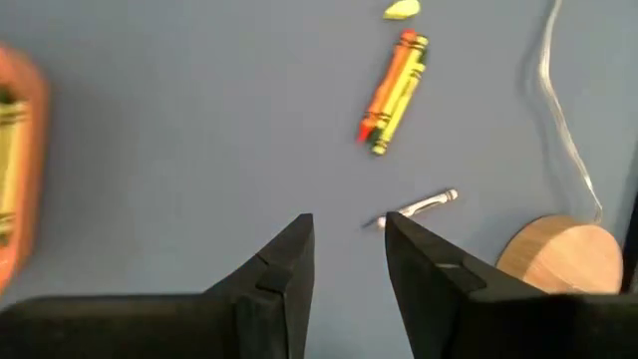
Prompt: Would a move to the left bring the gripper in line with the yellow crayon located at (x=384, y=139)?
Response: no

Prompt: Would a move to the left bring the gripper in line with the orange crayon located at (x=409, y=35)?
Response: no

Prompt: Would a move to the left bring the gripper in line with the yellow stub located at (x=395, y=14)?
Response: no

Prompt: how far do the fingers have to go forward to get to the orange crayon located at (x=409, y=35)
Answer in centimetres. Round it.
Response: 17 cm

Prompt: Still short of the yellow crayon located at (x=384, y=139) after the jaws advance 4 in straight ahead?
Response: yes

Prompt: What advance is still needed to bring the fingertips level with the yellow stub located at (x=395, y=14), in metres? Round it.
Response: 0.17 m

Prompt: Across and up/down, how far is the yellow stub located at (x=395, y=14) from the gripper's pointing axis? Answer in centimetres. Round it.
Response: 5 cm right, then 9 cm up

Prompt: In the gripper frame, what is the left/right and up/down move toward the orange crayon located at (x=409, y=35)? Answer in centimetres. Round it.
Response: 6 cm right, then 7 cm up

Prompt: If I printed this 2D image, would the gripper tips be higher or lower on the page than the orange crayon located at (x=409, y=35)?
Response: lower

